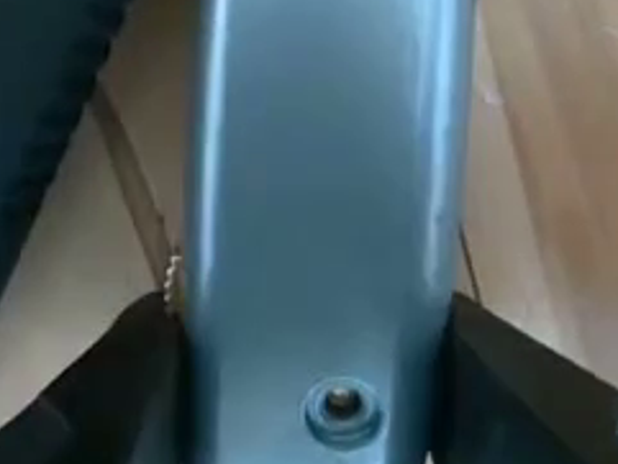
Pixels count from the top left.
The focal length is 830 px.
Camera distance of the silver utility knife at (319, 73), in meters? 0.081 meters
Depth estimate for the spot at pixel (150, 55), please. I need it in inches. 3.7 inches
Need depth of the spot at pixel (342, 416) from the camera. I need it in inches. 3.5 inches
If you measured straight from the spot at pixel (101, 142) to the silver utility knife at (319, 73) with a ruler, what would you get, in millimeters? 31 millimeters
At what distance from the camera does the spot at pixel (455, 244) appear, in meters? 0.089 meters
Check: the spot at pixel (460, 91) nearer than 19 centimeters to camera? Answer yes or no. yes
